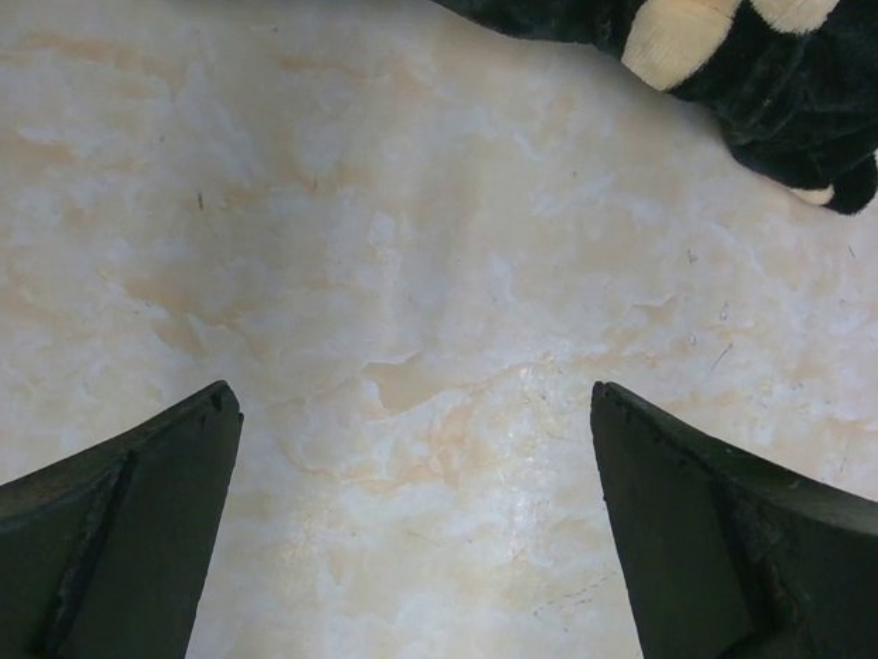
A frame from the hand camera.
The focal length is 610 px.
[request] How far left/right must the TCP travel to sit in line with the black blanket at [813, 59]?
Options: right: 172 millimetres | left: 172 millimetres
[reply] right: 172 millimetres
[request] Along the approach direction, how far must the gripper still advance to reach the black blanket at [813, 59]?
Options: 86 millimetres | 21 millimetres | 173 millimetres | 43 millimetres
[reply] 173 millimetres
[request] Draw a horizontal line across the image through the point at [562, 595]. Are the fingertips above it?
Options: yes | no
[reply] yes
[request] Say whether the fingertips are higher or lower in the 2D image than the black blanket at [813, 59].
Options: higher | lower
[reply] lower
